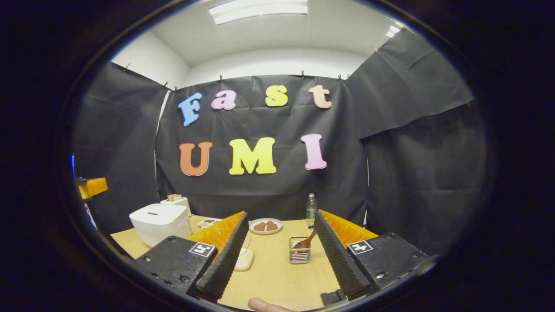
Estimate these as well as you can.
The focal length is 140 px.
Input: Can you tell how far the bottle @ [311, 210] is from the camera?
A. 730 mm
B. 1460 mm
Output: A
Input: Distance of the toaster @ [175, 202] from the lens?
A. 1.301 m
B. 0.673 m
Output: B
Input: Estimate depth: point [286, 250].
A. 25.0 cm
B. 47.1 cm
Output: B
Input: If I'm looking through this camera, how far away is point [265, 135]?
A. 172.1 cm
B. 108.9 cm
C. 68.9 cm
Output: B
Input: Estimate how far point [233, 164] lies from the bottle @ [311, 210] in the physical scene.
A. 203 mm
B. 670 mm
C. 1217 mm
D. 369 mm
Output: B
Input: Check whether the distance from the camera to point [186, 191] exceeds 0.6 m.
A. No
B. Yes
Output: B
